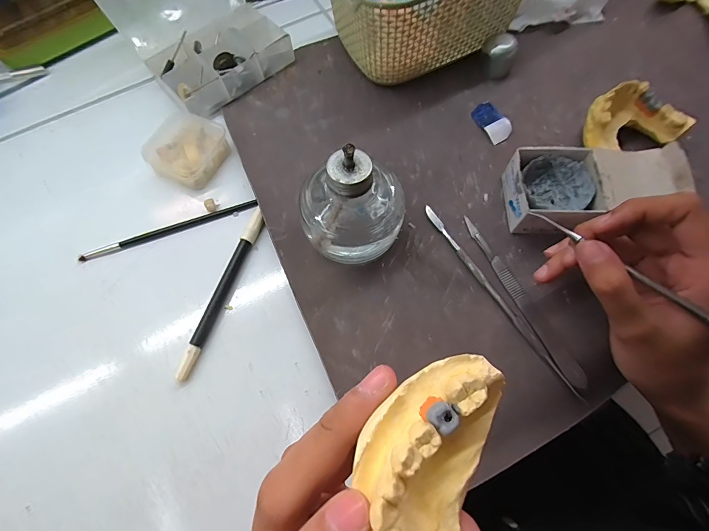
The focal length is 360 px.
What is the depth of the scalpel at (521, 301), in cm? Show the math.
Opposite edges: (463, 216), (586, 390)
Real size parallel to the image plane ≈ 15.4 cm
Apparent size = √((586 − 463)² + (390 − 216)²) = 213 px
Distance from the camera = focal length × real size ÷ apparent size = 360 × 15.4 ÷ 213 = 26.0 cm
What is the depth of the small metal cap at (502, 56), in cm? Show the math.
Opposite edges: (501, 33), (500, 80)
Real size parallel to the image plane ≈ 4.3 cm
Apparent size = √((501 − 500)² + (80 − 33)²) = 47 px
Distance from the camera = focal length × real size ÷ apparent size = 360 × 4.3 ÷ 47 = 32.9 cm
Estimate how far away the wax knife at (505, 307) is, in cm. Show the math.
Opposite edges: (428, 219), (586, 388)
Real size parallel to the image plane ≈ 16.8 cm
Apparent size = √((586 − 428)² + (388 − 219)²) = 231 px
Distance from the camera = focal length × real size ÷ apparent size = 360 × 16.8 ÷ 231 = 26.2 cm
